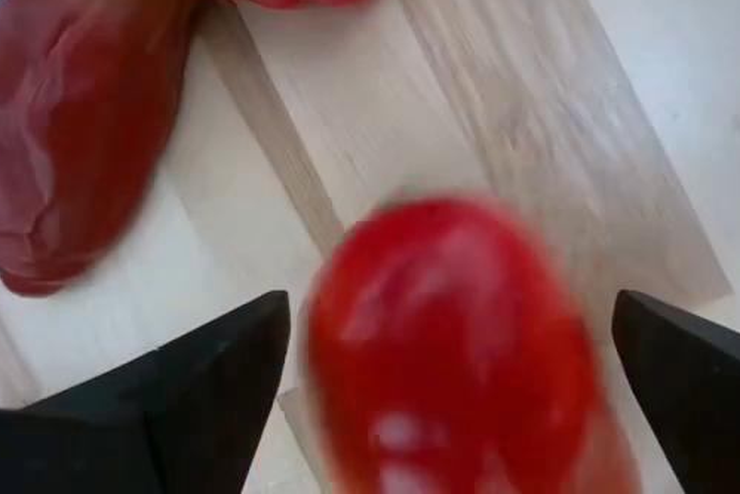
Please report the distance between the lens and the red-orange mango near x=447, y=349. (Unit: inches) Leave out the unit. 4.0
